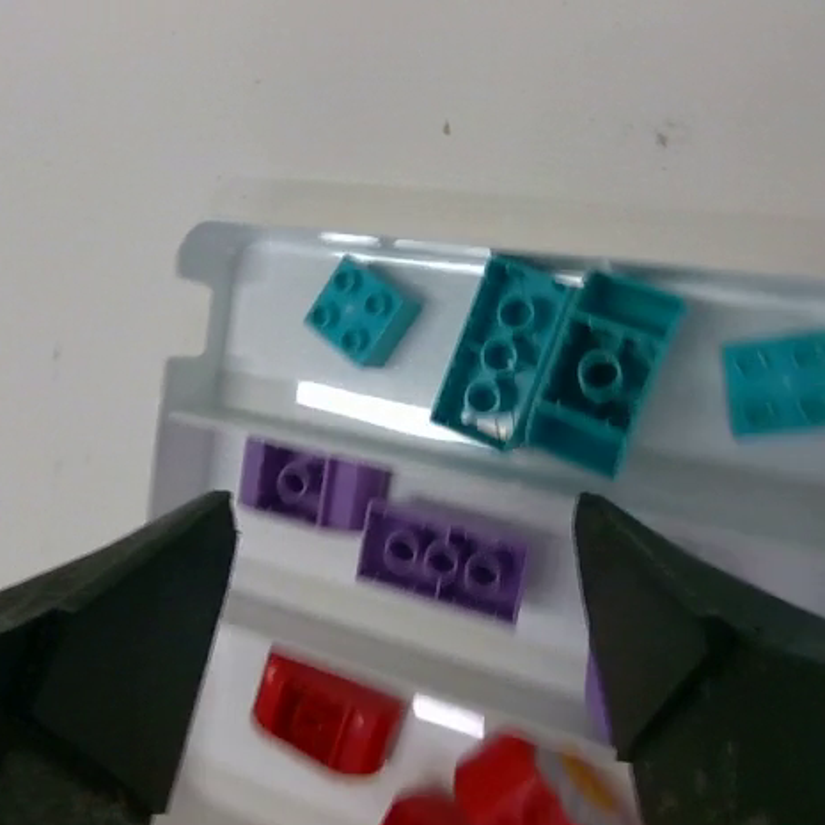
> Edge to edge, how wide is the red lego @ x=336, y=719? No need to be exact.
I'd say 3 centimetres.
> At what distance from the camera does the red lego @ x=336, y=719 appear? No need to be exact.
The red lego @ x=336, y=719 sits about 27 centimetres away.
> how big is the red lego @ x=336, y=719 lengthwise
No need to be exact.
around 6 centimetres
